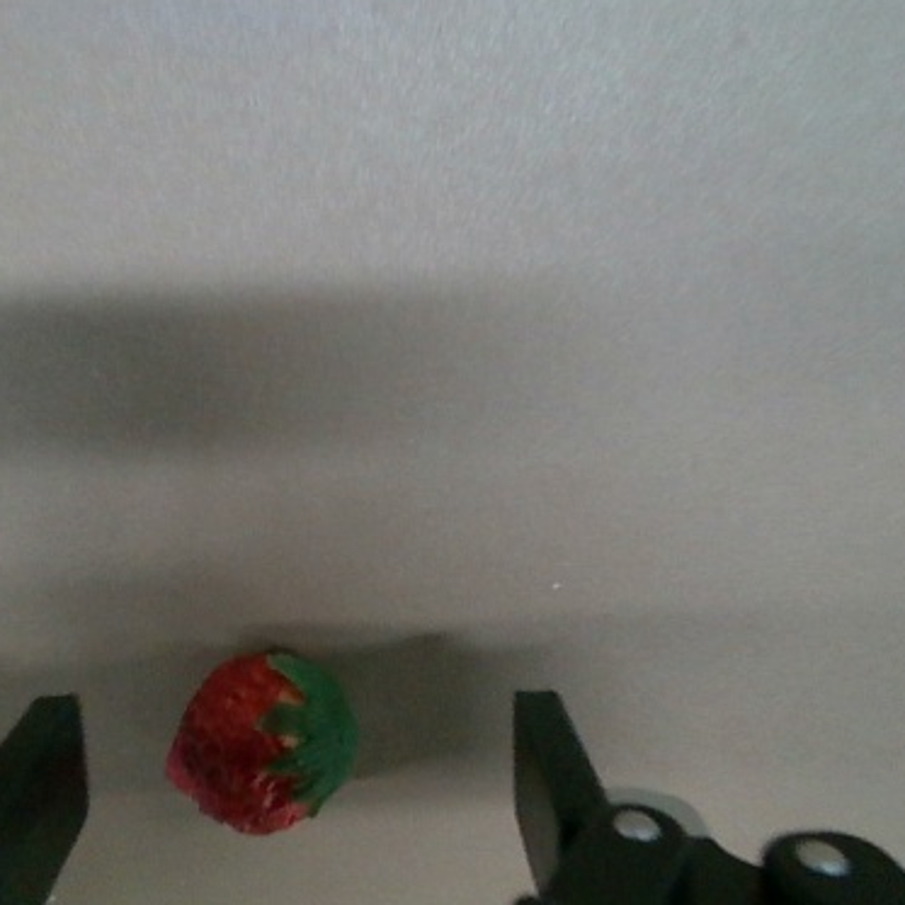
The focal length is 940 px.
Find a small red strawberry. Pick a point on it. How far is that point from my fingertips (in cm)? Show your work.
Where the fingertips would meet: pixel (303, 765), depth ≈ 16.4 cm
Small red strawberry: pixel (265, 746), depth ≈ 15.6 cm
Ahead = object depth - fingertip depth = 15.6 - 16.4 = -0.8 cm
Right of the fingertips ≈ -0.6 cm
Down from the fingertips ≈ -0.6 cm
Distance = sqrt(ahead^2 + right^2 + down^2) = sqrt((-0.8)^2 + (-0.6)^2 + (-0.6)^2) = 1.2 cm
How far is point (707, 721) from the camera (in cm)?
18.2
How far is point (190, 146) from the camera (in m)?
0.157
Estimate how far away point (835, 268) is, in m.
0.164
